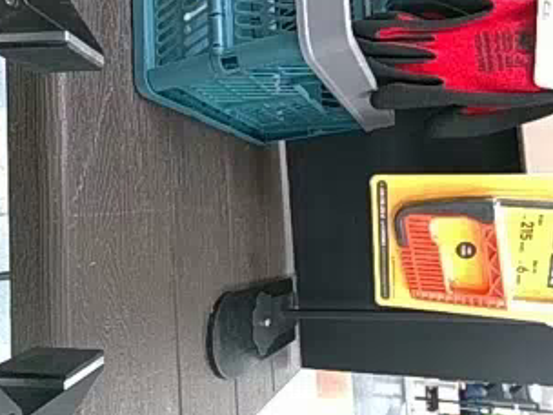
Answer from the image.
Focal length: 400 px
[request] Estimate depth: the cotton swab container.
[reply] Not in frame
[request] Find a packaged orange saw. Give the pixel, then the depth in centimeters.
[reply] (455,255), 28.5 cm
